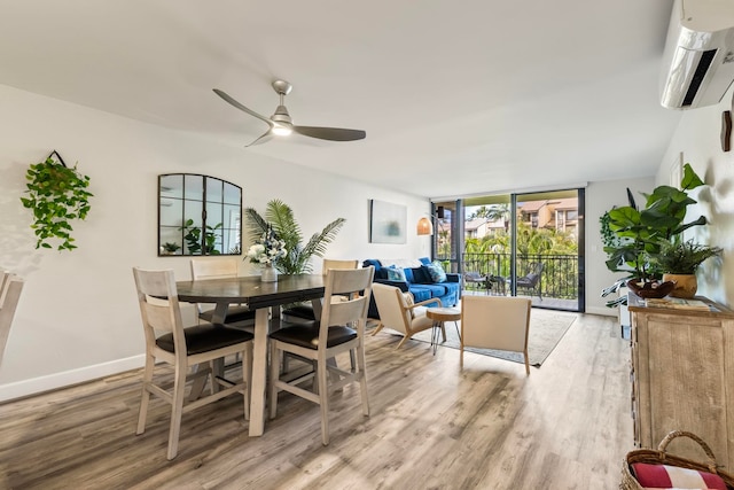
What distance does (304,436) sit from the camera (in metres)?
1.93

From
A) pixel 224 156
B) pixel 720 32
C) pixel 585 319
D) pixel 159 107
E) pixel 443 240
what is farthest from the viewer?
pixel 443 240

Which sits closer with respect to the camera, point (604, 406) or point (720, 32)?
point (720, 32)

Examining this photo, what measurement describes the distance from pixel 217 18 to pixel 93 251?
233 cm

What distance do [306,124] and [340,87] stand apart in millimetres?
769

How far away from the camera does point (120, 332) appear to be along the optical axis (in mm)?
2930

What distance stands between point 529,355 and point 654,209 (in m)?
2.01

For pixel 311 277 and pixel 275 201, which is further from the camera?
pixel 275 201

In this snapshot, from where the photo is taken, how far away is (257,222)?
3.94 m

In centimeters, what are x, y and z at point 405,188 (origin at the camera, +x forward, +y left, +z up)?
(638, -78, 114)

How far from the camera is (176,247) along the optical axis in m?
3.28

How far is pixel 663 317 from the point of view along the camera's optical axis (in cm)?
150

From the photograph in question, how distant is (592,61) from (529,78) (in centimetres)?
36

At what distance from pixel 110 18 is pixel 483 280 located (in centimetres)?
700

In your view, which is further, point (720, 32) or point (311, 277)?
point (311, 277)

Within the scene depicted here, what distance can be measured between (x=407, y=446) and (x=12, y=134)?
143 inches

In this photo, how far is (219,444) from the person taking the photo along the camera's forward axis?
1.84 meters

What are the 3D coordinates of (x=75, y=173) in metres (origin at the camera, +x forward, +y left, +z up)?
(2.61, 2.42, 0.59)

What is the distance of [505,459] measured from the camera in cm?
173

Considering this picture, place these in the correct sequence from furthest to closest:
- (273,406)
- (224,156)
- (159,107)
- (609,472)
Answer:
1. (224,156)
2. (159,107)
3. (273,406)
4. (609,472)

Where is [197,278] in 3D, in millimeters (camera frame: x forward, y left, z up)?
(2818, 1517, -298)

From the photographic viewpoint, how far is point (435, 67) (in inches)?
82.9

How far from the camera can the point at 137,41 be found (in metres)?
1.86
